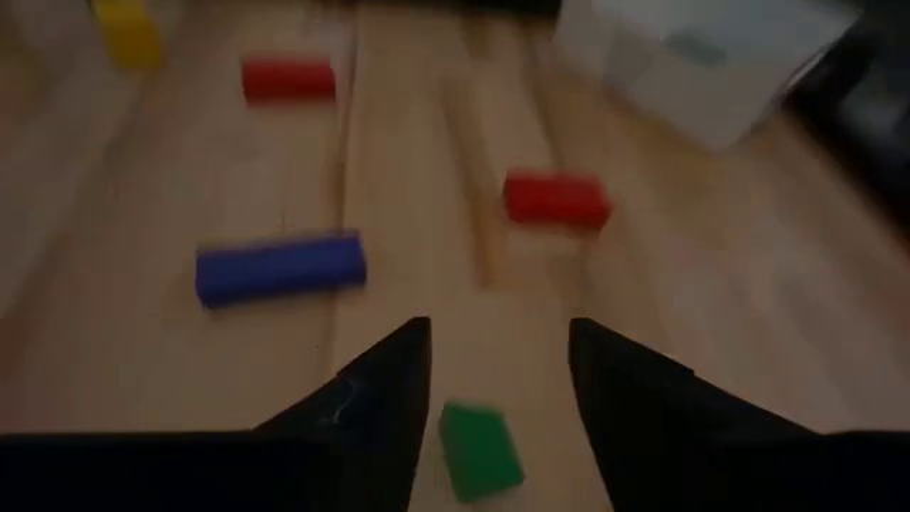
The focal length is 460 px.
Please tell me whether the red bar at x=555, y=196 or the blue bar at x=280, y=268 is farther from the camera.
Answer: red bar
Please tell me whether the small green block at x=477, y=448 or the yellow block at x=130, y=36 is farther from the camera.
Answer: yellow block
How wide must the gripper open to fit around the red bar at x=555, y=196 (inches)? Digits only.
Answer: 1.4
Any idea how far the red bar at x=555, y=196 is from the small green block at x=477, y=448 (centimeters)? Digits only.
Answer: 15.4
